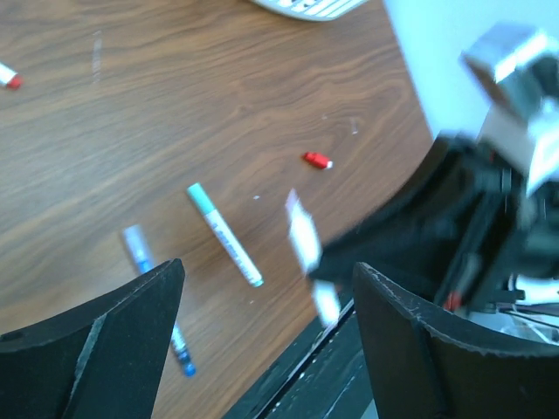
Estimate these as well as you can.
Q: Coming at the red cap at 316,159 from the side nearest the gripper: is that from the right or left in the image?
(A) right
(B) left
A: (B) left
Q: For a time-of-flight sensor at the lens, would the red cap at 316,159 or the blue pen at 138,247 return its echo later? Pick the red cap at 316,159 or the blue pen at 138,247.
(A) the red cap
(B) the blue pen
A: (A) the red cap
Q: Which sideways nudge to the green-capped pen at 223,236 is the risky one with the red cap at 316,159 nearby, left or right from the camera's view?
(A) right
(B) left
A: (A) right
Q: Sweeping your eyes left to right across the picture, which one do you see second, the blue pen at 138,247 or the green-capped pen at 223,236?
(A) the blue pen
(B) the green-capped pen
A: (B) the green-capped pen
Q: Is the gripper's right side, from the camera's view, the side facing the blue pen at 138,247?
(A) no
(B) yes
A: (A) no
